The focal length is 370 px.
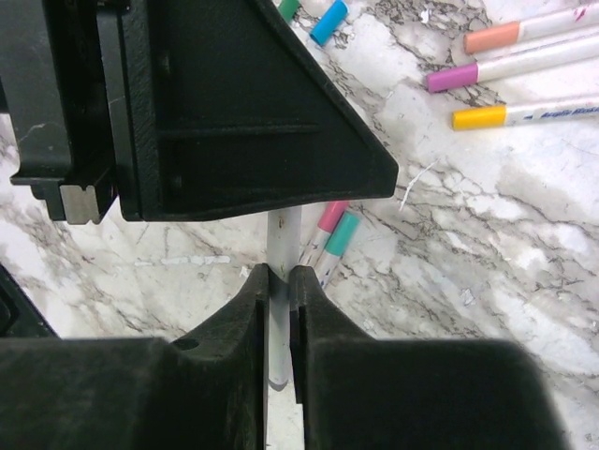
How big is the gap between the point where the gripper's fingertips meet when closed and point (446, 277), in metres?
0.143

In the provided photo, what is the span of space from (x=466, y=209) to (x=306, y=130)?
0.566 ft

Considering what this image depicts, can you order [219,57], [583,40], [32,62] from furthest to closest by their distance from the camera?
1. [583,40]
2. [219,57]
3. [32,62]

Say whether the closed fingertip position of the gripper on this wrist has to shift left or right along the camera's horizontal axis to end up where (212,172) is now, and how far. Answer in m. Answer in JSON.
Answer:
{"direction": "left", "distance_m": 0.019}

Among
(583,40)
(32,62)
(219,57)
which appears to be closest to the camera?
(32,62)

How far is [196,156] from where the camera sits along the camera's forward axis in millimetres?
103

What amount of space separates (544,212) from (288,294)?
7.29 inches

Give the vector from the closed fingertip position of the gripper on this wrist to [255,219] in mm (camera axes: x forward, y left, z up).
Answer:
(134, 28, 24)

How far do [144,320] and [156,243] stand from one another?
6.6cm

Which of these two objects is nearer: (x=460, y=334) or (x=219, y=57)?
(x=219, y=57)

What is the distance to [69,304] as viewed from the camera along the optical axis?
333mm

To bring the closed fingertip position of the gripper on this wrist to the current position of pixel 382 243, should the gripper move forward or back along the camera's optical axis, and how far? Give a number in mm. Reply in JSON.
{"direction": "forward", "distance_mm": 108}

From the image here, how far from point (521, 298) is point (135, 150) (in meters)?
0.241

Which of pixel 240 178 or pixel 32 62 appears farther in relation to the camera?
pixel 240 178

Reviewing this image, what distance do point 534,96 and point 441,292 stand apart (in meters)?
0.139

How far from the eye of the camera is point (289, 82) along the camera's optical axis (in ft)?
0.337

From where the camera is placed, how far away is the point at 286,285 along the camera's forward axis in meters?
0.139

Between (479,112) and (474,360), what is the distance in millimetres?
236

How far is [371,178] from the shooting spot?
12.4 cm

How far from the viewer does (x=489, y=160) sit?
0.239m

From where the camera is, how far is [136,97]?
0.082 metres

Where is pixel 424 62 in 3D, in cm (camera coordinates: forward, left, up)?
(25.0, -8.4, 11.2)

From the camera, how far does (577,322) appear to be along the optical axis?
224 mm

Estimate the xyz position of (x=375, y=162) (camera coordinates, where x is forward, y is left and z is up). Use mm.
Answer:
(122, -25, 21)

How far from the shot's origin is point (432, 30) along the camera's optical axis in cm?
24.9

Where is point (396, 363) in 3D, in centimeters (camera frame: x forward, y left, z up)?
(3.3, -0.9, -1.2)

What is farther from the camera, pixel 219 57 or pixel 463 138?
pixel 463 138
